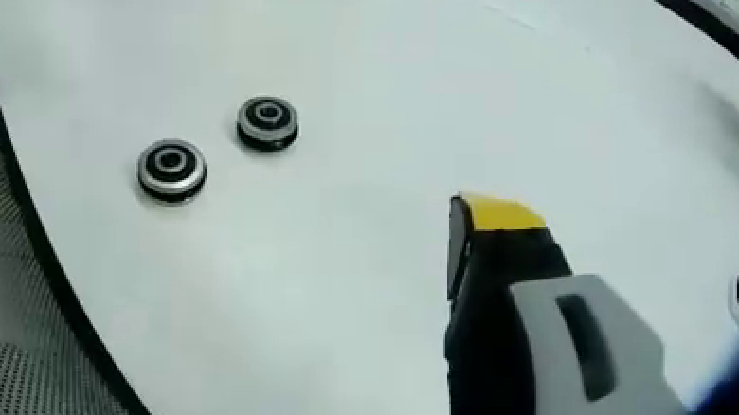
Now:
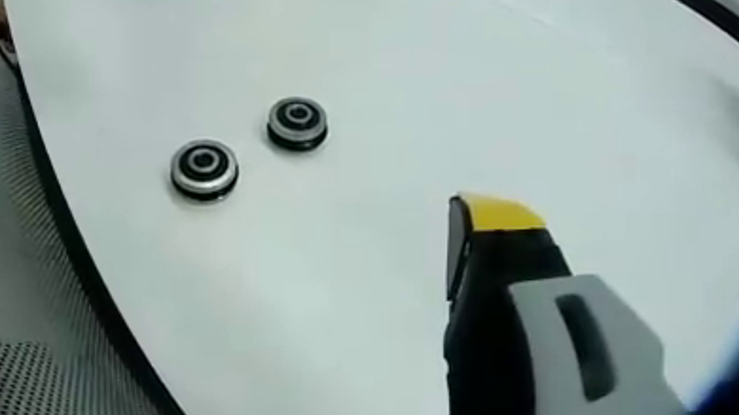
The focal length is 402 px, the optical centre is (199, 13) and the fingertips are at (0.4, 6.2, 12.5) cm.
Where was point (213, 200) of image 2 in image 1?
[181, 201]
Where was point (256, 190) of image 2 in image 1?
[226, 190]
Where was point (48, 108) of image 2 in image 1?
[16, 105]
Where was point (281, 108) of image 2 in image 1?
[250, 107]
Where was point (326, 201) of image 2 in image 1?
[299, 201]
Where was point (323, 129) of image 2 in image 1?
[293, 129]
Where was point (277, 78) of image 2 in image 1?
[248, 76]
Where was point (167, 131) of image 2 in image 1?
[138, 128]
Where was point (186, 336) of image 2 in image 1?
[155, 339]
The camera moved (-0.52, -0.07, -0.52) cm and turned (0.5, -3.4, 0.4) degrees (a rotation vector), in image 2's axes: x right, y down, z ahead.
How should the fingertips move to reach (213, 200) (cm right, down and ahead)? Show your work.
In image 1: (181, 201)
Lens distortion: too large to triangulate
Depth by eye ~ 23.5 cm
Right of the camera ~ 0.9 cm
Down from the camera ~ 11.8 cm
From the fingertips = (right, down, depth) - fingertips = (0.9, 11.8, 23.5) - (0.4, 6.2, 12.5) = (0.5, 5.6, 11.0) cm
Between the fingers? no
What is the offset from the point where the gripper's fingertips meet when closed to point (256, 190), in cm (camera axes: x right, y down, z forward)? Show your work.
In image 1: (226, 190)
Lens distortion: small
Corrected for the turn = (226, 190) rotated by (-0.5, 3.4, -0.4) degrees = (252, 195)
Disparity in y = 195 - 190 = 5 px, too small to triangulate
Depth by eye ~ 24.0 cm
Right of the camera ~ 3.7 cm
Down from the camera ~ 11.4 cm
From the fingertips = (right, down, depth) - fingertips = (3.7, 11.4, 24.0) - (0.4, 6.2, 12.5) = (3.3, 5.2, 11.5) cm
Between the fingers? no
